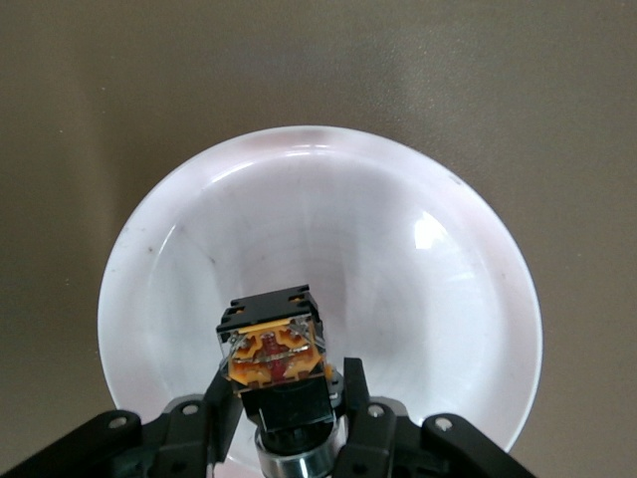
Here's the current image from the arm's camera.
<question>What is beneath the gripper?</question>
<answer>A shiny white dish is beneath the gripper.</answer>
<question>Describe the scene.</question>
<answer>A glossy whitish dish sits on a plain brownish surface, seen from above. In front of it, black gripper parts reach in from the bottom edge, along with a small black and orange component with a clear cover and a metal collar below it.</answer>
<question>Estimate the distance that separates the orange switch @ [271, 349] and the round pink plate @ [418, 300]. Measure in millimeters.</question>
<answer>71 mm</answer>
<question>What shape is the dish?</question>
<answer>The dish is round.</answer>
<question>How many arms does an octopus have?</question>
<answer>Eight</answer>
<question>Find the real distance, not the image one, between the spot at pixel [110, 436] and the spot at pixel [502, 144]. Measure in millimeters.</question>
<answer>167 mm</answer>
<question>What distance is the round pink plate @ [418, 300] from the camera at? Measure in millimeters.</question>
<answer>167 mm</answer>
